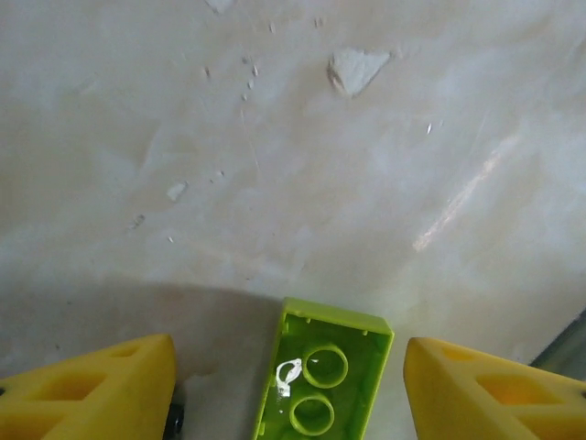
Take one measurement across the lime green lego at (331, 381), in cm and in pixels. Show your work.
Physical size ≈ 3.1 cm
Edges: (270, 367), (375, 392)
Size in pixels = √((375 - 270)² + (392 - 367)²) = 108 px
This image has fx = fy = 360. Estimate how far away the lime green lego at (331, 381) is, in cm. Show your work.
Distance from the camera = focal length × physical size / size in pixels = 360 × 3.1 / 108 = 10.3 cm
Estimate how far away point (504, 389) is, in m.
0.07
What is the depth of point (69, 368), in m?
0.07
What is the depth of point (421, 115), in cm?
10.2
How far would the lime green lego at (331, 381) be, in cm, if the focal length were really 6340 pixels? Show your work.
Distance from the camera = focal length × physical size / size in pixels = 6340 × 3.1 / 108 = 182.0 cm
